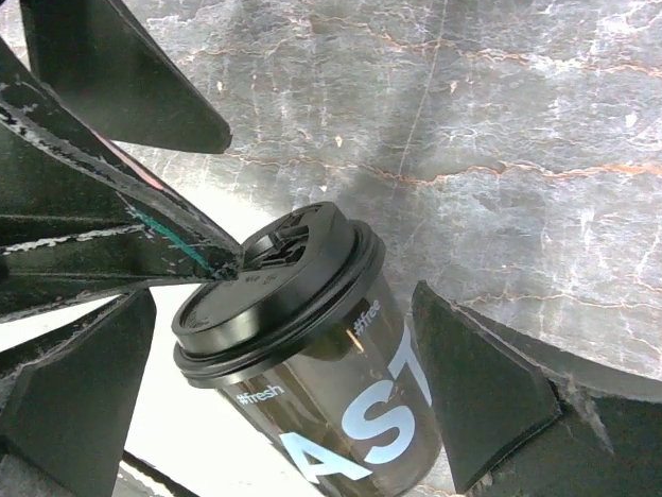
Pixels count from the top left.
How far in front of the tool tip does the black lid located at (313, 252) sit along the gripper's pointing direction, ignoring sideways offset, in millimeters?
12 mm.
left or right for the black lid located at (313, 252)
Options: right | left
right
